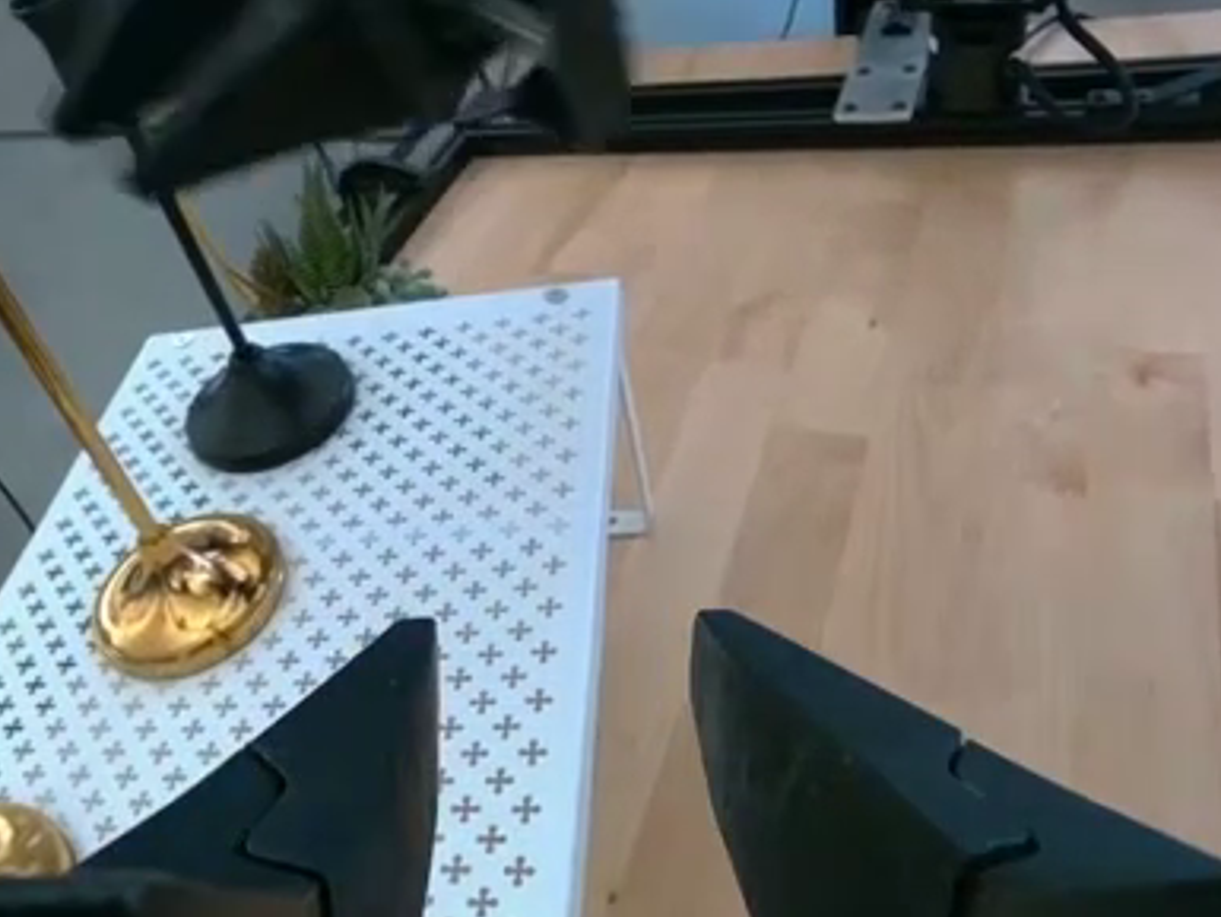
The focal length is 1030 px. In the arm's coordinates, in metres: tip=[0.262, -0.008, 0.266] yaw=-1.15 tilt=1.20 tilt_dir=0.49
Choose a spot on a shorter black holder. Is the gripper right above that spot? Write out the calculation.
Shorter black holder: at (271, 398)
Going straight down, the gripper lands: below the picture
Offset right in the picture ≈ -0.111 m
Offset up in the picture ≈ 0.244 m
Picture right, in the arm's axes = (cos(yaw), sin(yaw)) = (cos(-1.15), sin(-1.15)) = (0.408, -0.913)
Picture up, in the arm's axes = (-sin(yaw), cos(yaw)) = (0.913, 0.408)
Move = offset right × picture right + offset up × picture up = -0.111 × (0.408, -0.913) + 0.244 × (0.913, 0.408) = (0.177, 0.201) m
New position = tip + move = (0.262, -0.008) + (0.177, 0.201) = (0.439, 0.193) m
Length of the move = √(0.177² + 0.201²) = 0.268 m
Lined up (within 0.02 m)? 0.268 ≥ 0.02, so no
